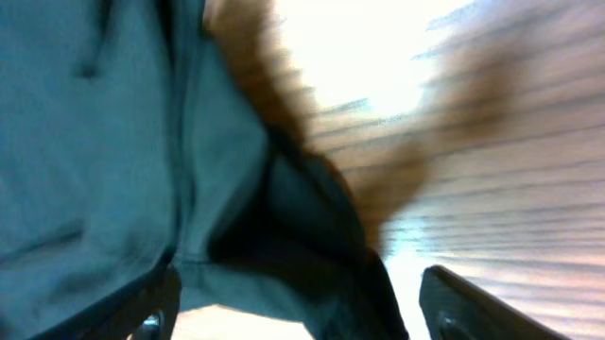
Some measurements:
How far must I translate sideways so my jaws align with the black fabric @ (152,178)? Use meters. 0.083 meters left
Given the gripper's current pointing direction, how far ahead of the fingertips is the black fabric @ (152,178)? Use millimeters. 81 millimeters
